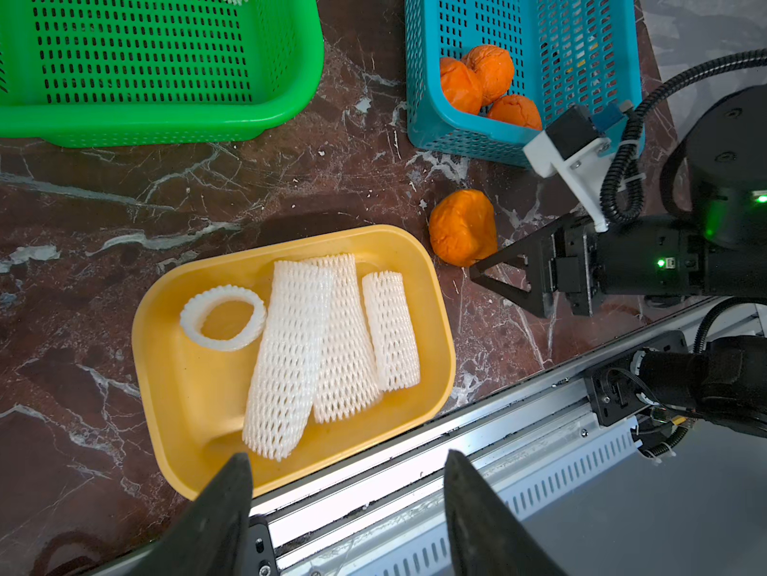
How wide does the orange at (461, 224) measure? About 6.8 cm.
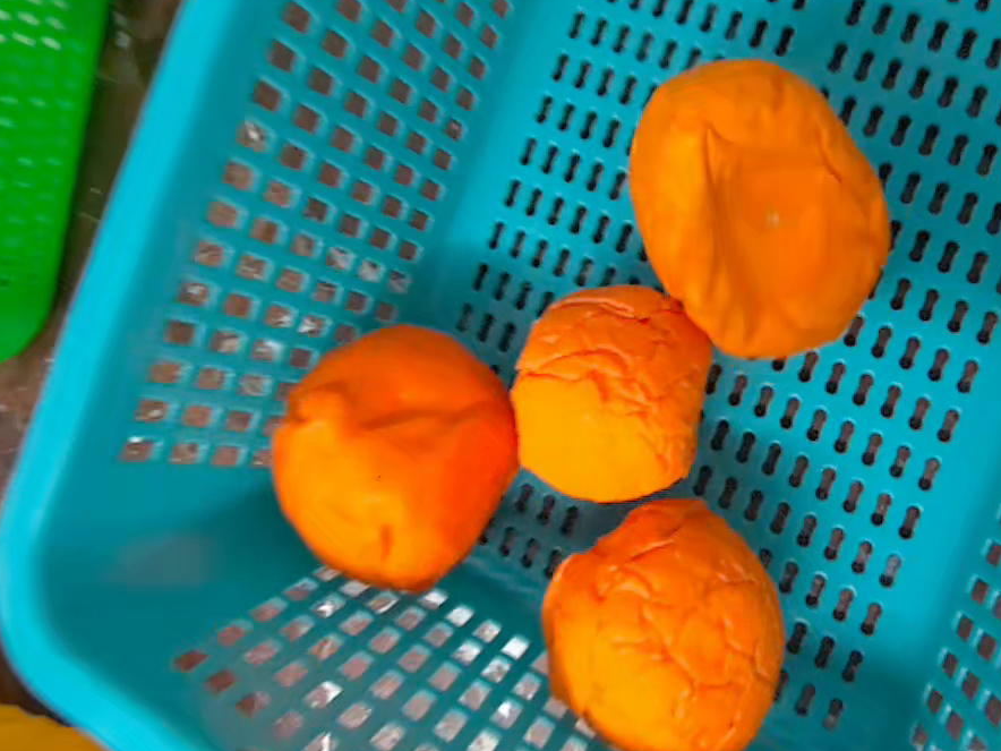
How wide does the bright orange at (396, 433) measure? About 6.4 cm.
